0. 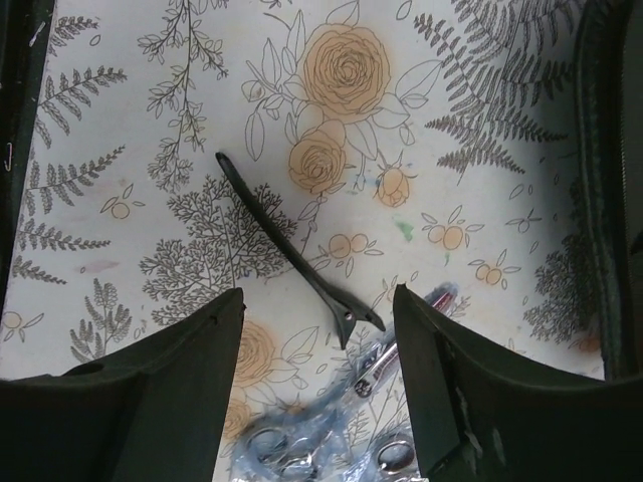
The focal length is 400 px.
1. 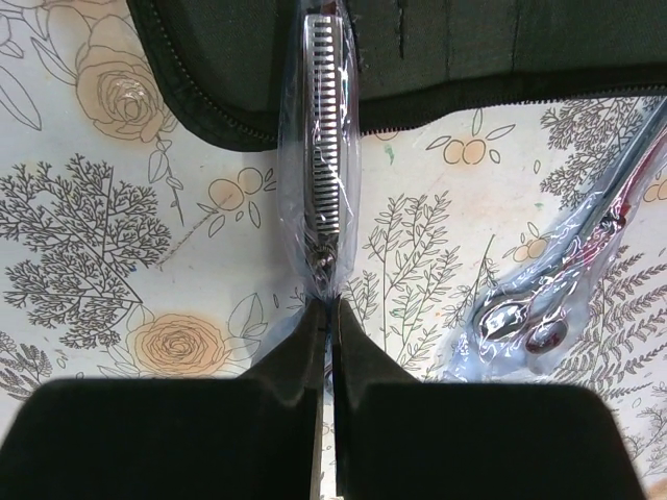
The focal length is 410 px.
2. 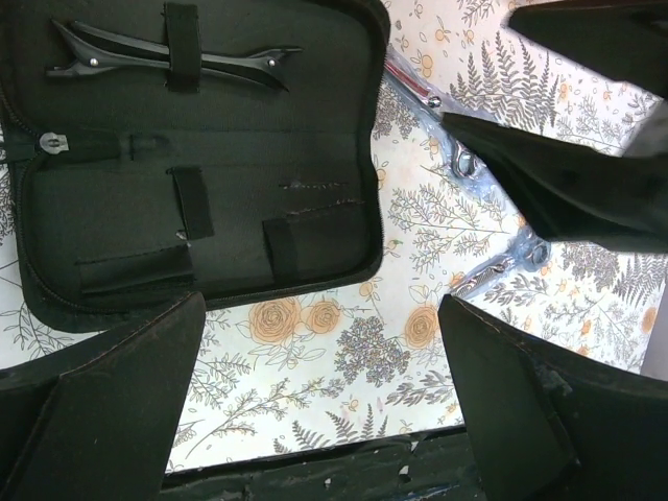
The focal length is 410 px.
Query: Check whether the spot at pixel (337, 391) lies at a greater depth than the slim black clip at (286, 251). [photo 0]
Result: Yes
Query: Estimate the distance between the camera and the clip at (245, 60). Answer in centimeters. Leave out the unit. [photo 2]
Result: 22.5
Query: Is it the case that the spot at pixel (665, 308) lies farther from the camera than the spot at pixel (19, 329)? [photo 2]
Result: Yes
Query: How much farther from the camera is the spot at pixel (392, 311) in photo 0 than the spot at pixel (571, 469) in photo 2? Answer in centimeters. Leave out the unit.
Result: 14.4
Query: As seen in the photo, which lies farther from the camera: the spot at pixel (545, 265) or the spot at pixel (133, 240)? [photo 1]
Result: spot at pixel (545, 265)
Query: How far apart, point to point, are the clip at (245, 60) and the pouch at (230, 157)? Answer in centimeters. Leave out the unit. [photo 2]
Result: 5.6
